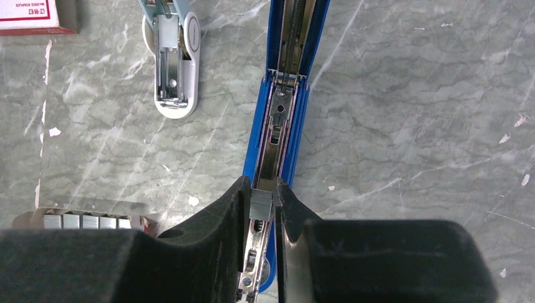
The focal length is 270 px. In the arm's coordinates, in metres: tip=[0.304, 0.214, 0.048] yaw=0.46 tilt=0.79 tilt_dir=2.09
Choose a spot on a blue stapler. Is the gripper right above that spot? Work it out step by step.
Blue stapler: pixel (287, 94)
Going straight down, the gripper lands at: (263, 180)
Error right in the picture ≈ 0.013 m
Error up in the picture ≈ 0.051 m
Picture right, in the arm's axes = (cos(yaw), sin(yaw)) = (cos(0.46), sin(0.46)) = (0.896, 0.444)
Picture up, in the arm's axes = (-sin(yaw), cos(yaw)) = (-0.444, 0.896)
Move = error right × picture right + error up × picture up = 0.013 × (0.896, 0.444) + 0.051 × (-0.444, 0.896) = (-0.011, 0.051) m
Target = tip + move = (0.304, 0.214) + (-0.011, 0.051) = (0.293, 0.265) m
Distance to move = √((-0.011)² + 0.051²) = 0.052 m
Lined up (within 0.02 m)? 0.052 ≥ 0.02, so no
